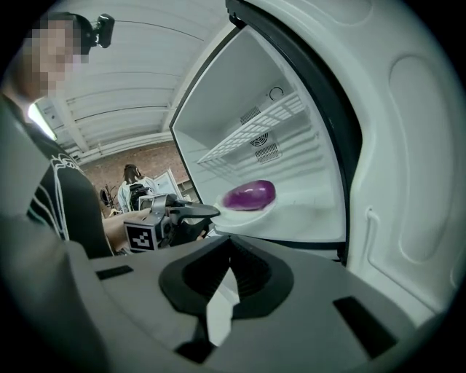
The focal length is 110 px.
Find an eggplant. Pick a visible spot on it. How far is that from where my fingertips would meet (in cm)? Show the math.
Where the fingertips would meet: at (225, 235), depth ≈ 10.7 cm
Eggplant: at (251, 196), depth ≈ 17.6 cm
Ahead = object depth − fingertip depth = 17.6 − 10.7 = 6.9 cm
Right of the fingertips ≈ 3.8 cm
Down from the fingertips ≈ -3.2 cm
Total distance = √(ahead² + right² + down²) = √(6.9² + 3.8² + (-3.2)²) = 8.5 cm
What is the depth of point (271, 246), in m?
0.080
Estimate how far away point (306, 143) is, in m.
0.288
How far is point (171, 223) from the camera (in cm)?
18.2
